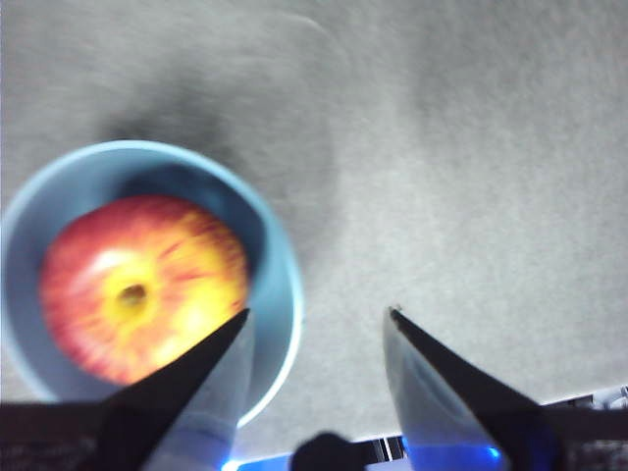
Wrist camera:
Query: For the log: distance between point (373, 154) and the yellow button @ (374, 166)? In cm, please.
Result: no yellow button in view
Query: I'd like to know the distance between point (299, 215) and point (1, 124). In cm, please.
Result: 15.4
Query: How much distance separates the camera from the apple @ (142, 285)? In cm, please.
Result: 16.5
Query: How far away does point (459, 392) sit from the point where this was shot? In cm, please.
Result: 8.4
